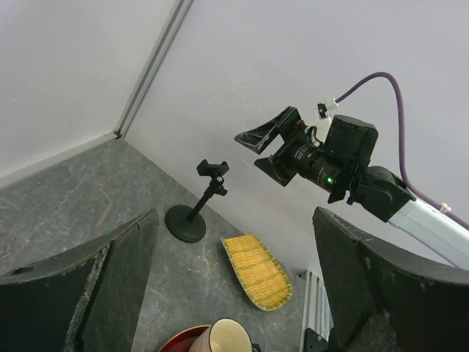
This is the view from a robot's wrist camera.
What's the lateral misalignment of the white cup relative to the jaws? A rough figure will do.
0.02 m to the left
What advance is still needed to bring the fingertips level with the white cup? A rough figure will do.
0.02 m
